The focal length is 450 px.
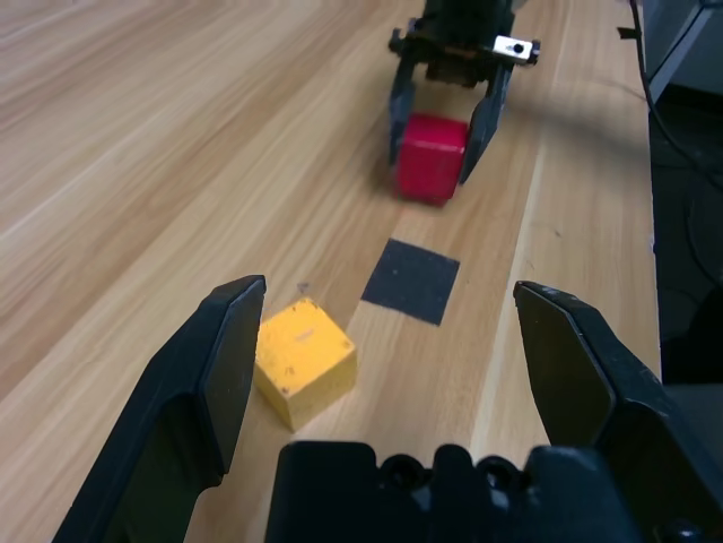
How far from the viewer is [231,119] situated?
0.37 metres

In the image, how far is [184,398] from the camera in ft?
0.25

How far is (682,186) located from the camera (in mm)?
1536

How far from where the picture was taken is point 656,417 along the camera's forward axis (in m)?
0.07

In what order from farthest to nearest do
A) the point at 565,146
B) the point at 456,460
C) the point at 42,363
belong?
the point at 565,146
the point at 42,363
the point at 456,460

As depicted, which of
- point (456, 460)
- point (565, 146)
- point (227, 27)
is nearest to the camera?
point (456, 460)

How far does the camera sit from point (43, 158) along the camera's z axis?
12.83 inches

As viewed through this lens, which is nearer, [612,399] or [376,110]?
[612,399]

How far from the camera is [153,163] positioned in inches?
12.99

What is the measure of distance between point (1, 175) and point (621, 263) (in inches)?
16.94

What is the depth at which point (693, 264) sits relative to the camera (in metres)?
1.32

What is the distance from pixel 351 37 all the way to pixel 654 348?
0.42 meters

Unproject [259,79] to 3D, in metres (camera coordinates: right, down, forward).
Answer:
(-0.096, -0.181, 0.414)

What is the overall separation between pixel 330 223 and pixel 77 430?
0.18 meters

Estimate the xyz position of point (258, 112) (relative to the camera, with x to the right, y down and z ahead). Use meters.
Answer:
(-0.089, -0.138, 0.380)

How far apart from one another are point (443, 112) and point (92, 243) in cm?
29.8

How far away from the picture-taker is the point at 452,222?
0.31 m

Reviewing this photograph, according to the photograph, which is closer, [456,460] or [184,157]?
[456,460]

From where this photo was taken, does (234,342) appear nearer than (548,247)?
Yes

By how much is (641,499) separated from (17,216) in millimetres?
353

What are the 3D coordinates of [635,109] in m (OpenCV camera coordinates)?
(0.261, -0.157, 0.422)

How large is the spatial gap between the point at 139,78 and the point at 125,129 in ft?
0.27

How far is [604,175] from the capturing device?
1.155 feet
